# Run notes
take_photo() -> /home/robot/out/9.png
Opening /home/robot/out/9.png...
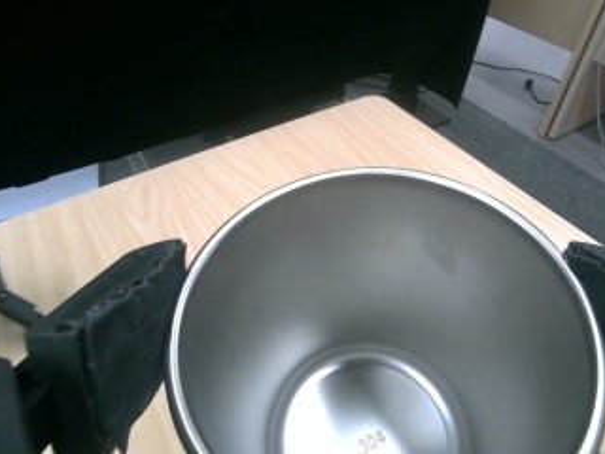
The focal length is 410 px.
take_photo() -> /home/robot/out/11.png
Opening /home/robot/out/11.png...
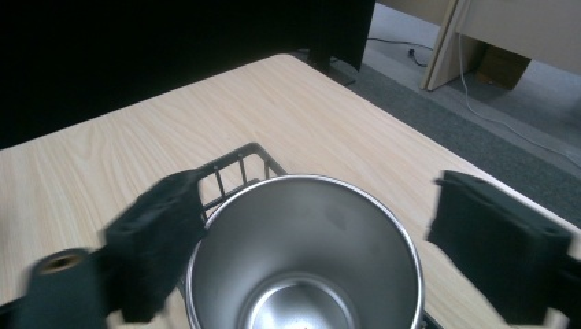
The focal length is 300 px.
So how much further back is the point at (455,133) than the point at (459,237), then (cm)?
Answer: Around 128 cm, I think.
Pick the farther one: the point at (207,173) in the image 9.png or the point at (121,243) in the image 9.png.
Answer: Farther: the point at (207,173) in the image 9.png
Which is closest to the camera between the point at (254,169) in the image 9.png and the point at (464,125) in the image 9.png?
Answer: Going with the point at (254,169) in the image 9.png.
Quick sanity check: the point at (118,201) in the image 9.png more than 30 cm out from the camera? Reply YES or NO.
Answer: YES
